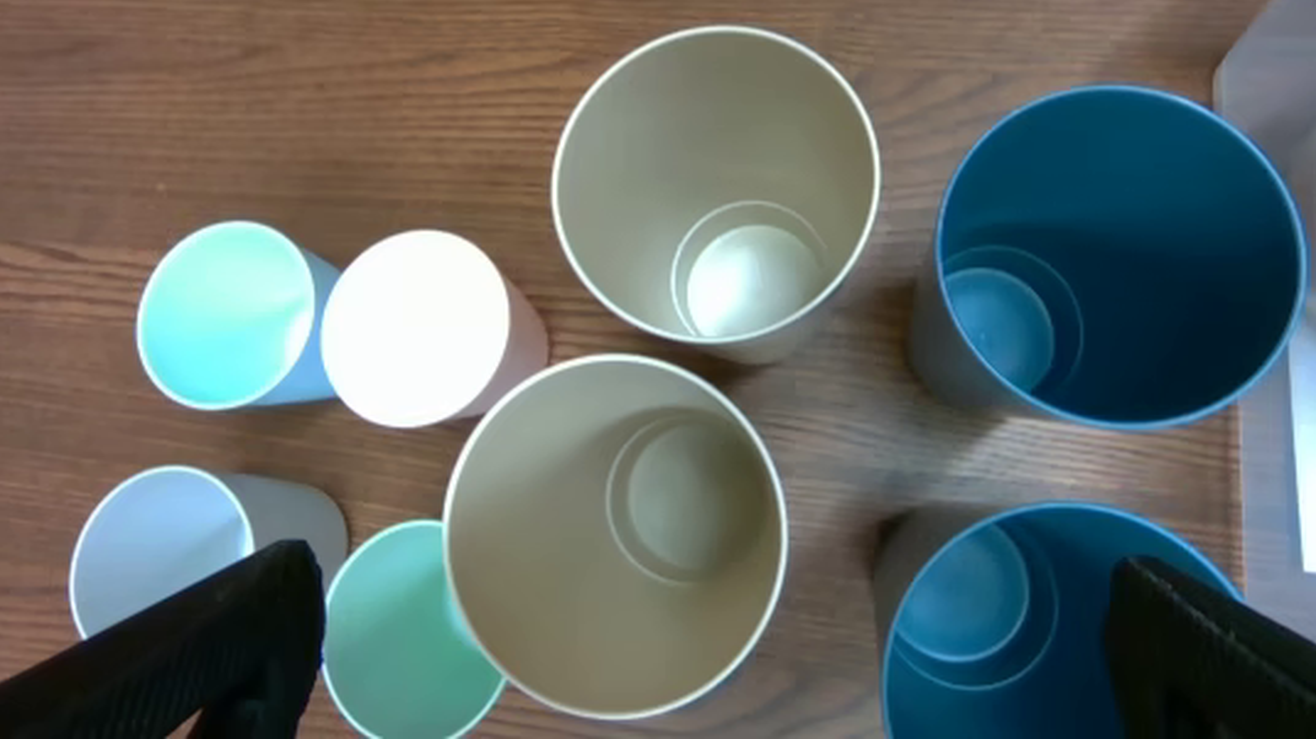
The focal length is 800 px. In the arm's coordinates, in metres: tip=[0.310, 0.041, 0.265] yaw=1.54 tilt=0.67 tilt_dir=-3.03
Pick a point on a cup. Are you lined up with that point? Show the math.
Cup: pixel (720, 158)
Going straight down, the gripper lands at: (780, 496)
Error right in the picture ≈ -0.020 m
Error up in the picture ≈ 0.131 m
Picture right, in the arm's axes = (cos(yaw), sin(yaw)) = (cos(1.54), sin(1.54)) = (0.031, 1.000)
Picture up, in the arm's axes = (-sin(yaw), cos(yaw)) = (-1.000, 0.031)
Move = error right · picture right + error up · picture up = -0.020 · (0.031, 1.000) + 0.131 · (-1.000, 0.031) = (-0.132, -0.016) m
New position = tip + move = (0.310, 0.041) + (-0.132, -0.016) = (0.178, 0.025) m
Distance to move = √((-0.132)² + (-0.016)²) = 0.133 m
Lined up (within 0.02 m)? 0.133 ≥ 0.02, so no
